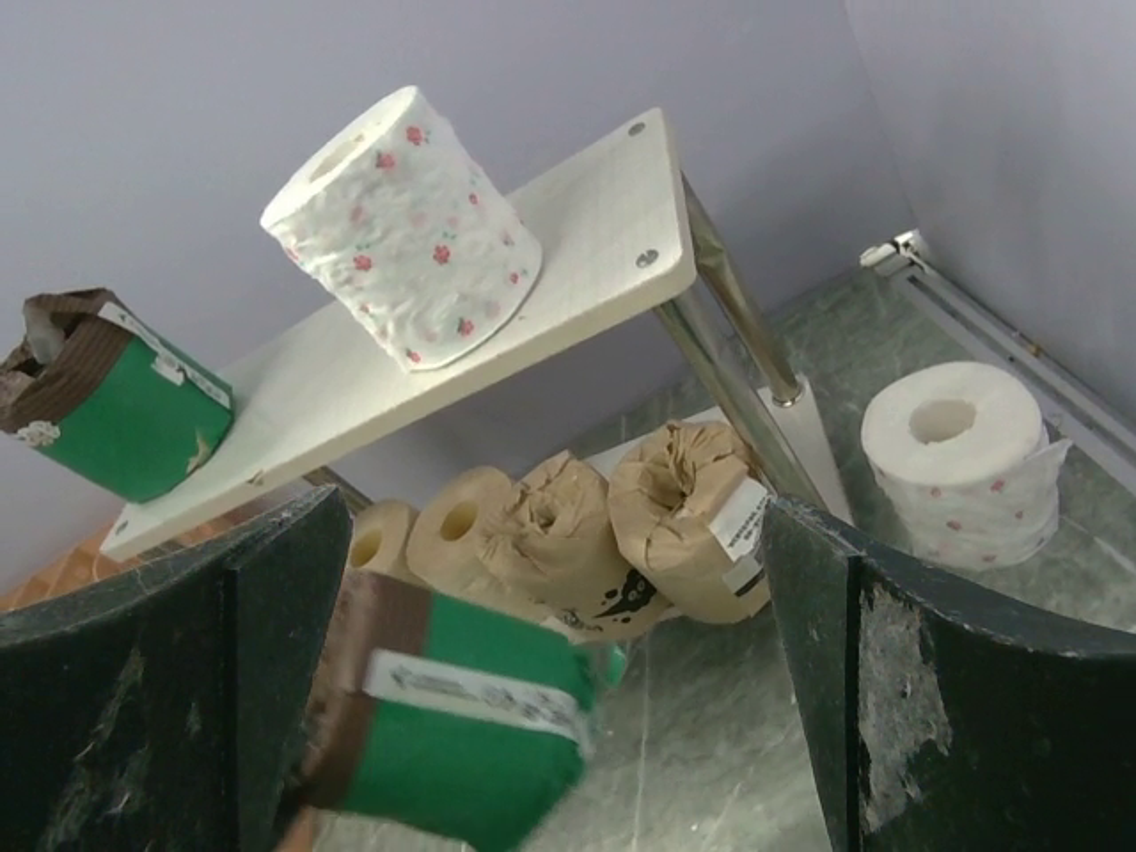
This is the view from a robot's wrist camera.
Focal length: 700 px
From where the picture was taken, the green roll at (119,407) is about 18.7 inches away.
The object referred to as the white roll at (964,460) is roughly 5.9 inches long.
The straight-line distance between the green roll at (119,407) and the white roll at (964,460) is 22.3 inches.
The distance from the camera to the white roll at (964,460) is 17.6 inches.
